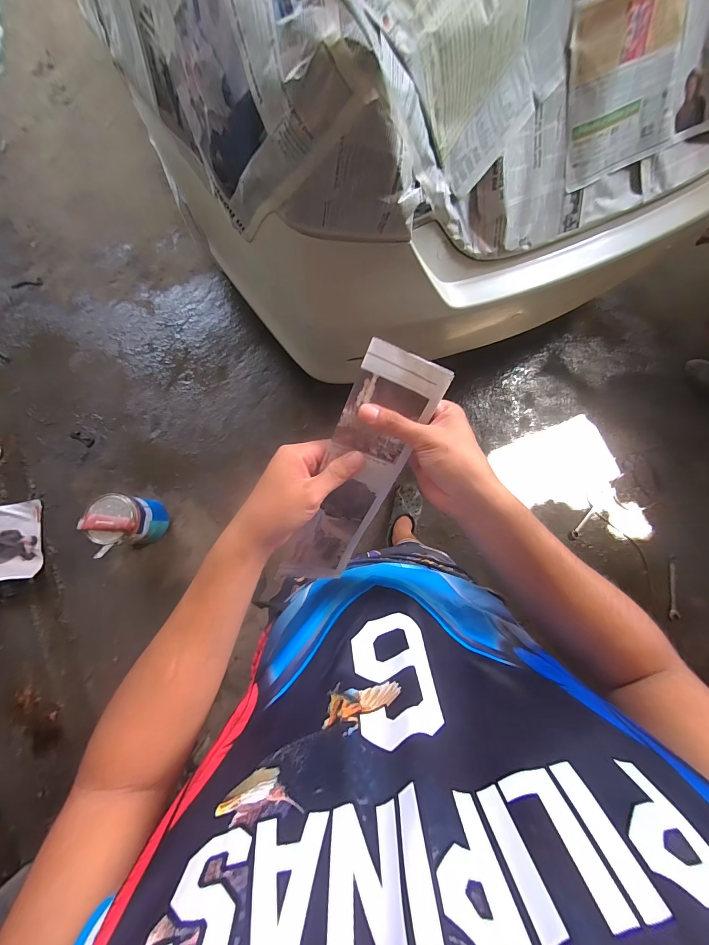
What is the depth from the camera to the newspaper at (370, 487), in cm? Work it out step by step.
Edge pixels: (413, 353), (310, 578)
Real span parallel to the image plane ≈ 24.8 cm
Span in the image = sqrt((413 - 310)^2 + (578 - 353)^2) = 247 px
Focal length ≈ 350 px
Distance = focal length * real span / span in the image = 350 * 24.8 / 247 = 35.1 cm
